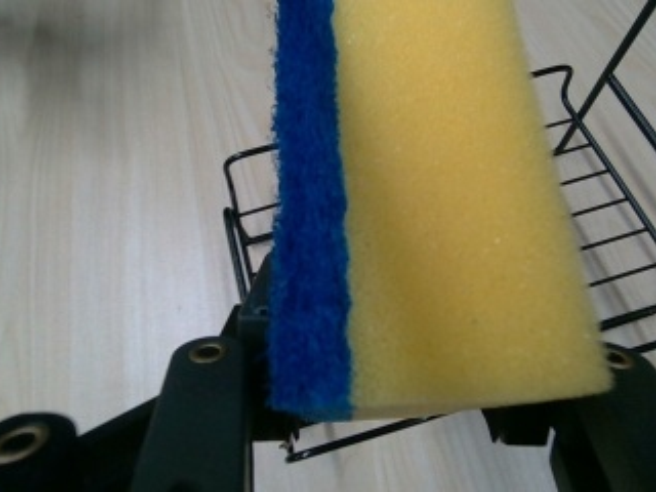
Taking depth into account, the spot at pixel [72, 212] and the spot at pixel [454, 140] are 29 centimetres apart.
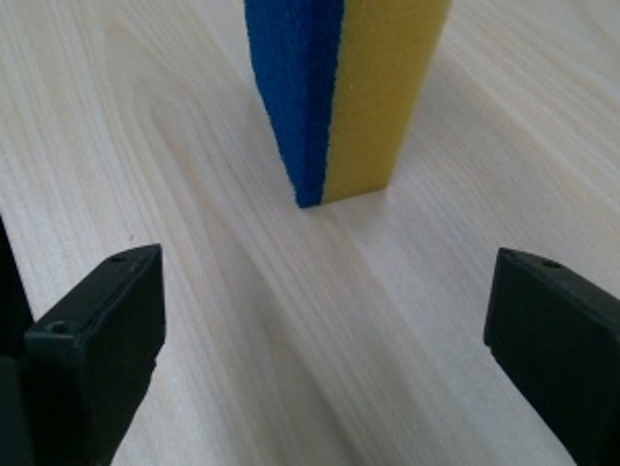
Taking depth into account, the spot at pixel [618, 444] and the spot at pixel [252, 252] are 11 centimetres apart.
